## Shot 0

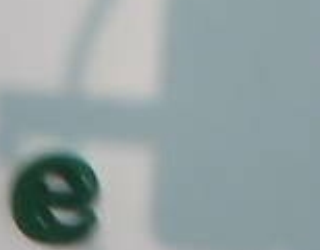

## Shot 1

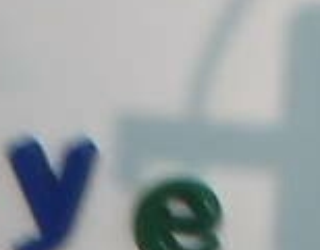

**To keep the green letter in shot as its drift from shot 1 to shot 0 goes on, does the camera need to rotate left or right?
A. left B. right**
A

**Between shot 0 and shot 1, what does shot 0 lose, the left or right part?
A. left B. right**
A

